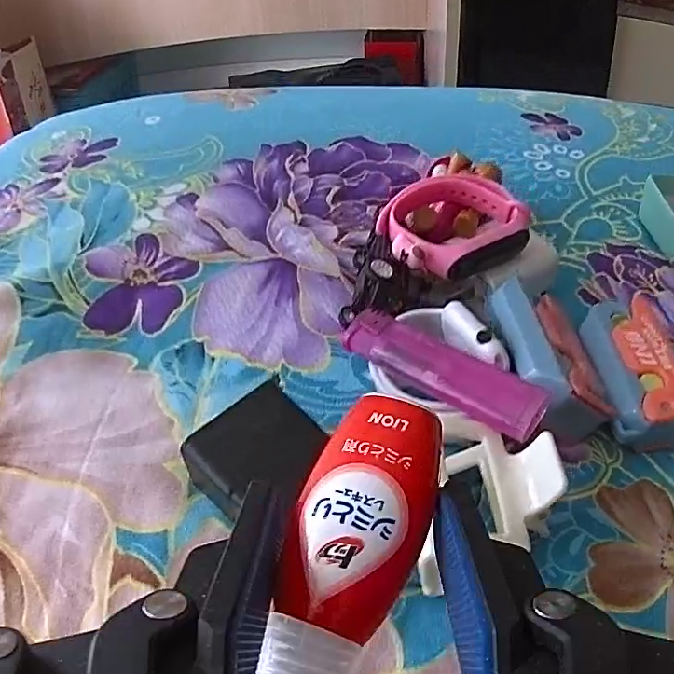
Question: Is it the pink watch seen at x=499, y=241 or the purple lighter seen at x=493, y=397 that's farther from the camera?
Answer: pink watch

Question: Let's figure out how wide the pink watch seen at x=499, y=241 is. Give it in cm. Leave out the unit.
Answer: 6.5

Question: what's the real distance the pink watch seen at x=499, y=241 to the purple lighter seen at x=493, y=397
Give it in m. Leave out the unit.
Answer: 0.082

